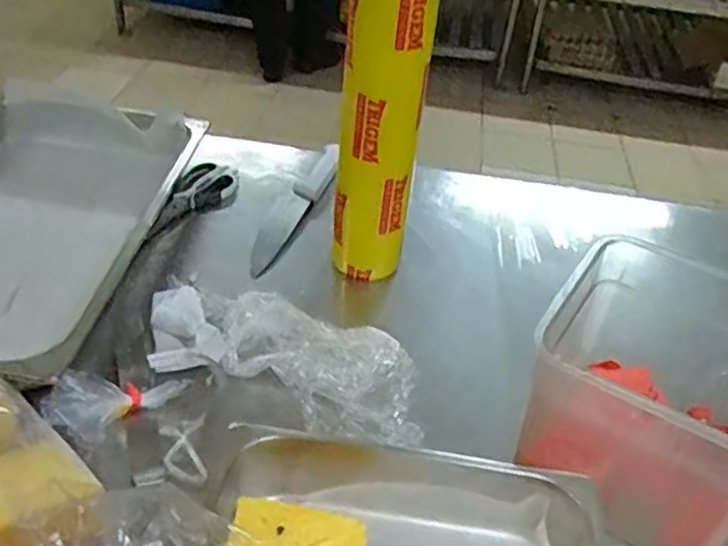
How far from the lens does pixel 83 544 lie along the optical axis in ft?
1.748

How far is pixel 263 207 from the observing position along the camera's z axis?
1050 millimetres

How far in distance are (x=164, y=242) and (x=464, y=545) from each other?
1.883ft

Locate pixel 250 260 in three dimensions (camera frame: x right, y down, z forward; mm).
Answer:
(-148, -17, 955)

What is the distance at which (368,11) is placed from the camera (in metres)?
0.740

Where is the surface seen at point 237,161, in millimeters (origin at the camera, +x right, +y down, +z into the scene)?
(-197, -173, 1131)

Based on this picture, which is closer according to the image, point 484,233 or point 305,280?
point 305,280

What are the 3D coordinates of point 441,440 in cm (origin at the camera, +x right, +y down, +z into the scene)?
(7.8, 16.9, 73.6)

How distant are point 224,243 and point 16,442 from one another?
1.456 ft

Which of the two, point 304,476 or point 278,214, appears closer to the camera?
point 304,476

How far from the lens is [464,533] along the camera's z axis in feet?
2.084

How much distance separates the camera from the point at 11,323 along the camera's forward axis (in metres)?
0.805

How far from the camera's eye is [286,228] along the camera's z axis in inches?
39.97

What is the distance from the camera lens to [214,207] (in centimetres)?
104.3

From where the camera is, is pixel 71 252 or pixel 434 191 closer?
pixel 71 252

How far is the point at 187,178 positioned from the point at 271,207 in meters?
0.132

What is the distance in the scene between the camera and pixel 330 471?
64.6 cm

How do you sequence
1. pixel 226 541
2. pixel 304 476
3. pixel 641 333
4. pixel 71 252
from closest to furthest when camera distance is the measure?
pixel 226 541
pixel 304 476
pixel 641 333
pixel 71 252

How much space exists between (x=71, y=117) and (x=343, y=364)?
661 mm

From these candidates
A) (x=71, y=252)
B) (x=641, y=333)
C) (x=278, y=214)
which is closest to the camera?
(x=641, y=333)

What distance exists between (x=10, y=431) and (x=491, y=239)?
680 millimetres

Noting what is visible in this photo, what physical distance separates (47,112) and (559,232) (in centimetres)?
80.6

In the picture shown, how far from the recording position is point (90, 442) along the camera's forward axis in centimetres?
67.0
